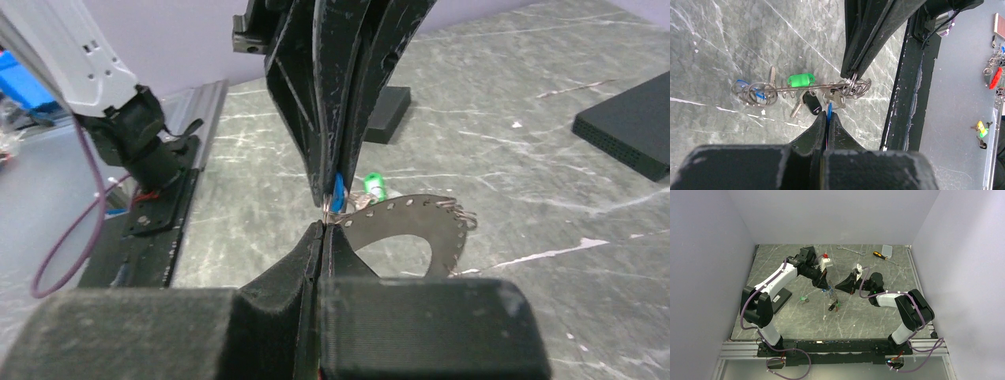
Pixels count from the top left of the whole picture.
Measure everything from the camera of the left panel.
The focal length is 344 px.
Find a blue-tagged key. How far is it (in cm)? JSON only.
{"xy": [338, 193], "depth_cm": 17.4}
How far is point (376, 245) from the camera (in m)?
0.354
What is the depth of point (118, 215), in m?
0.481
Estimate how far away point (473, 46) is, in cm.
58.1
